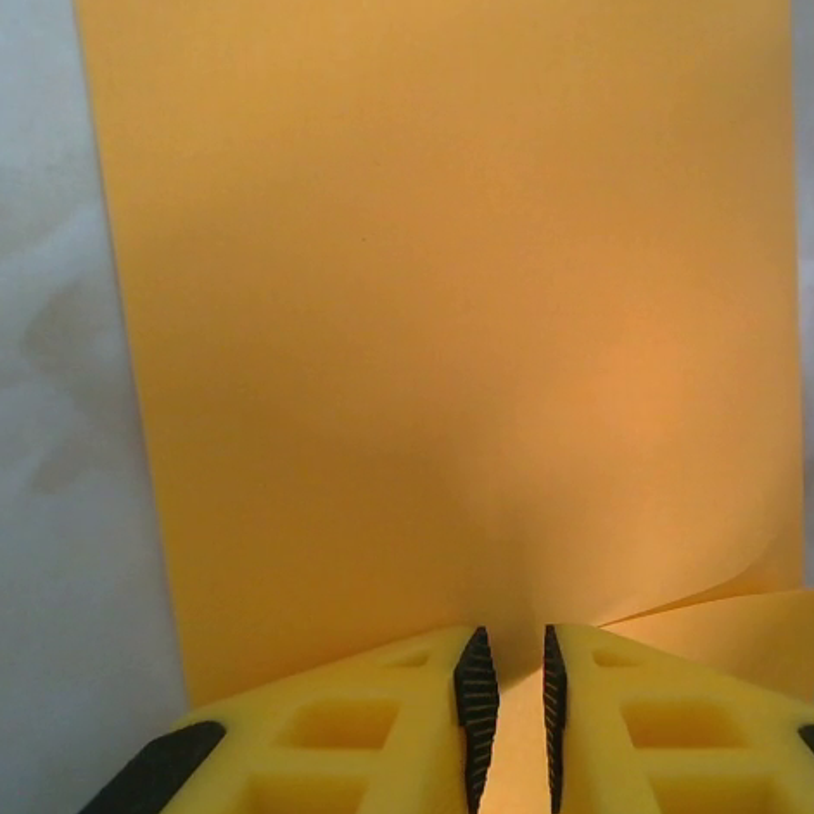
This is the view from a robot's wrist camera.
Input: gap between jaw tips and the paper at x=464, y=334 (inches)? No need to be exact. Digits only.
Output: 2
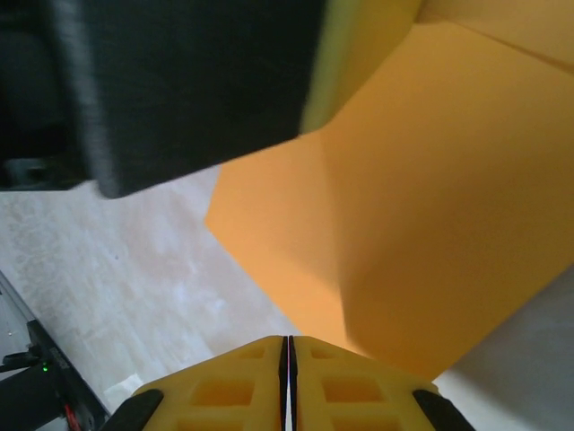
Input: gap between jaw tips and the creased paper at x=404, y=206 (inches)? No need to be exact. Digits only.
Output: 2
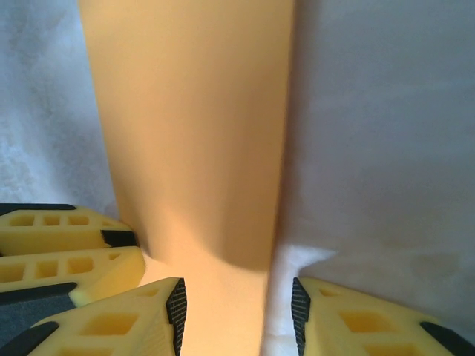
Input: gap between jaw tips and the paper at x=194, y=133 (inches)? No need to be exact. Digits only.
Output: 2
